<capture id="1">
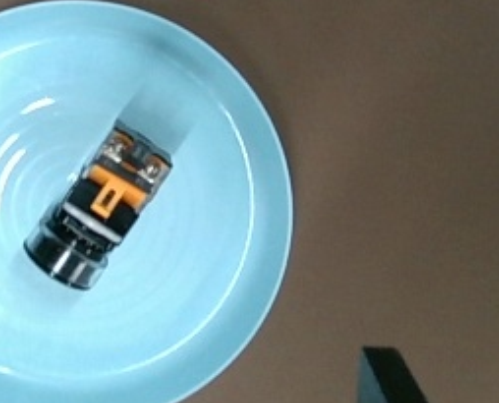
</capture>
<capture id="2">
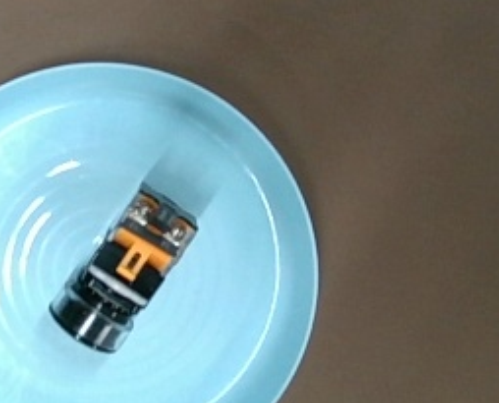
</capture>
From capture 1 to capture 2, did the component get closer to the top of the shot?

no

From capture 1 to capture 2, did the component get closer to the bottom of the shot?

yes

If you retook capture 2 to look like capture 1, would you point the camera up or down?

down

